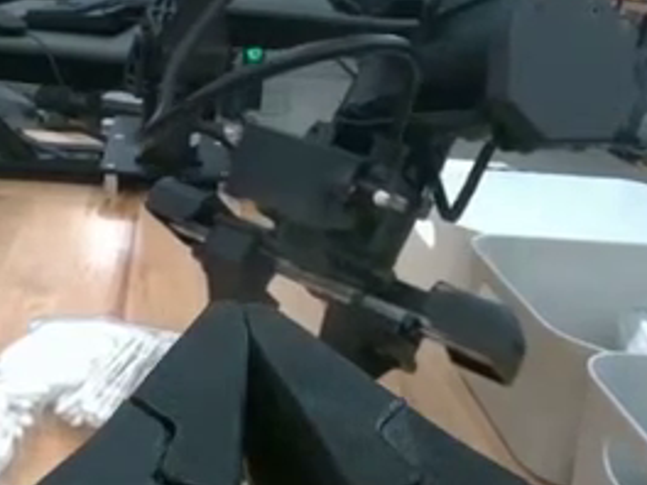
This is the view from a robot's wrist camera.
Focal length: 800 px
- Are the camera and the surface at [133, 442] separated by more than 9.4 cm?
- no
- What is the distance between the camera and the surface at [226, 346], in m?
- 0.09 m
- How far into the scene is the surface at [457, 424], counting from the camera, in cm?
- 44 cm
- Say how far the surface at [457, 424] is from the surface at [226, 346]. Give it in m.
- 0.37 m
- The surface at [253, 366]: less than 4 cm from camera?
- no
